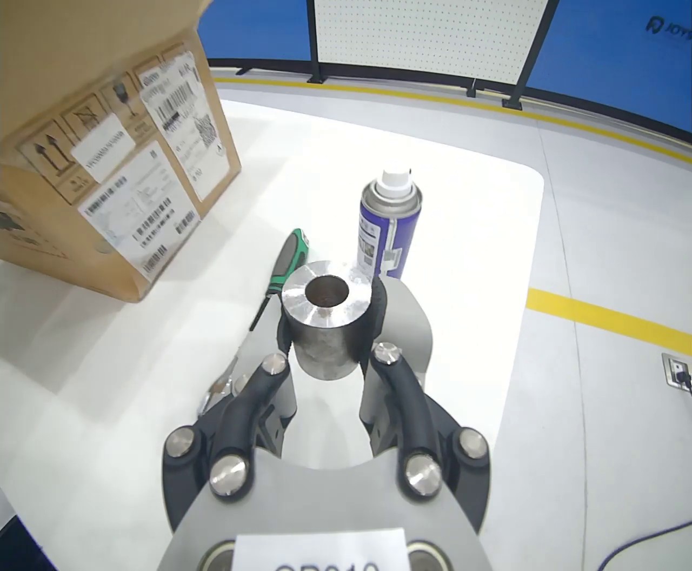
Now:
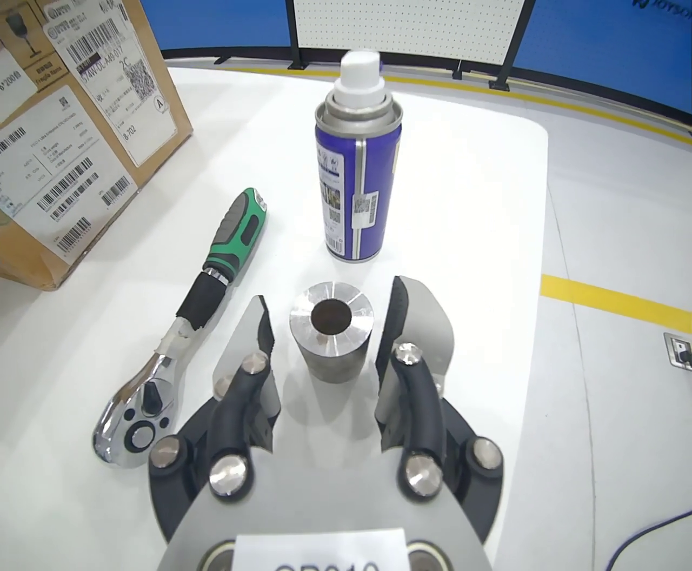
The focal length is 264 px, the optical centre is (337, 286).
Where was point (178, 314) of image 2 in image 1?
[251, 330]
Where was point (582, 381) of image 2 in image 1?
[579, 397]
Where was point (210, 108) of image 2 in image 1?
[254, 146]
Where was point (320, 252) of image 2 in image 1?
hidden
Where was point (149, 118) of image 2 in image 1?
[211, 161]
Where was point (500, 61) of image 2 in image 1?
[514, 81]
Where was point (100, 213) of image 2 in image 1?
[174, 241]
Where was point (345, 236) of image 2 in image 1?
[374, 274]
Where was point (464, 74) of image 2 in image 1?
[477, 92]
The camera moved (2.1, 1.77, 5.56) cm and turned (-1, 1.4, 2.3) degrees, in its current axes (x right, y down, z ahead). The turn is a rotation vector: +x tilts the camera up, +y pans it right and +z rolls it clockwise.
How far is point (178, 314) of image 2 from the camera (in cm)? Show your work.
Same point in image 1: (251, 330)
Lens distortion: small
With the camera's turn undone = (251, 330) rotated by (1, -1.4, -2.3) degrees = (246, 329)
Parallax in x = 246 − 178 = 68 px
Pixels from centre = 246 − 337 = -91 px
Depth = (focal length × move right − pixels from centre × move ahead) / parallax = (264 × 2.1 − (-91) × 5.56) / 68 = (554.4 − (-505.96)) / 68 = 1060.36 / 68 = 15.6 cm
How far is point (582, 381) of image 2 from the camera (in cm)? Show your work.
Same point in image 1: (579, 397)
Lens distortion: too large to triangulate
Estimated depth ≈ 65.4 cm
